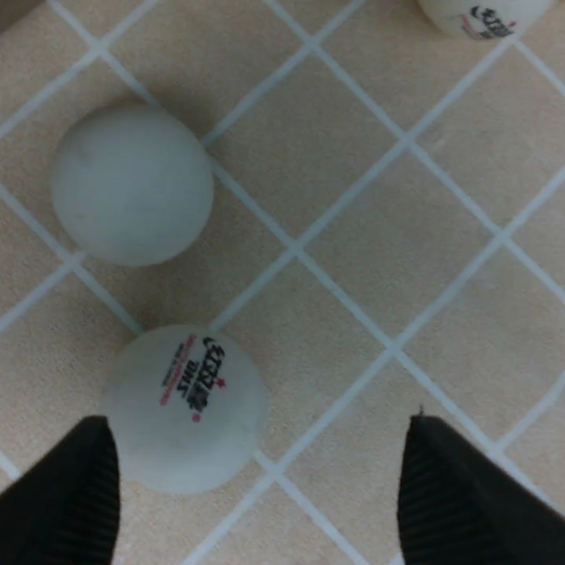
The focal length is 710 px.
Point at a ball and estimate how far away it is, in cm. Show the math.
Location: (131, 177)
Edge pixels: (52, 200), (211, 172)
Size in the image = √((211 - 52)² + (200 - 172)²) = 161 px
Real size ≈ 3.7 cm
Distance = focal length × real size / size in the image = 710 × 3.7 / 161 = 16.3 cm
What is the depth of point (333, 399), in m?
0.188
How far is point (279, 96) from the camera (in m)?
0.198
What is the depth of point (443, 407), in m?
0.192
